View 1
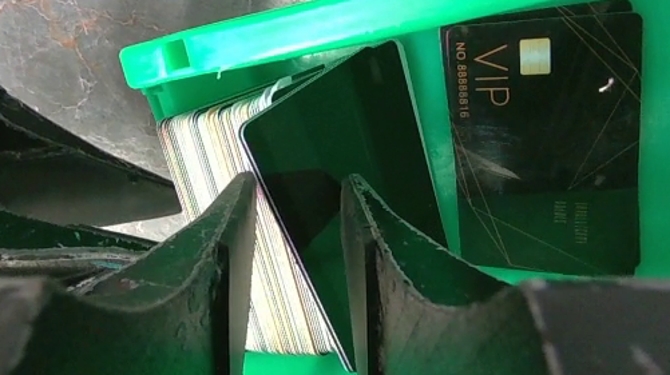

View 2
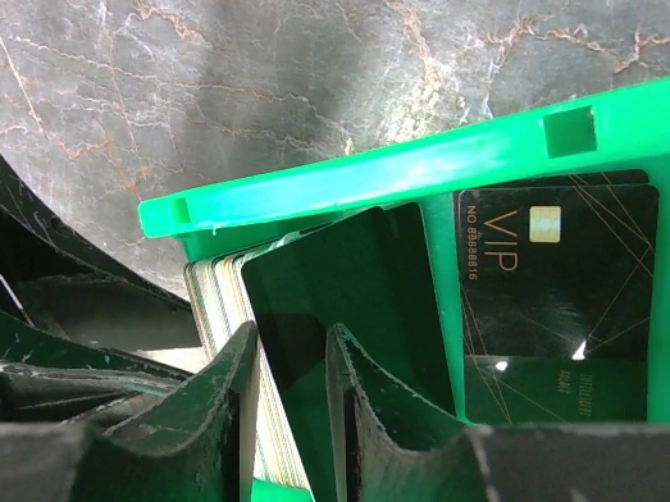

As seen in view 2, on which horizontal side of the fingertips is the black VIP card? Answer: right
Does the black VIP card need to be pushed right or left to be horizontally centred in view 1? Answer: left
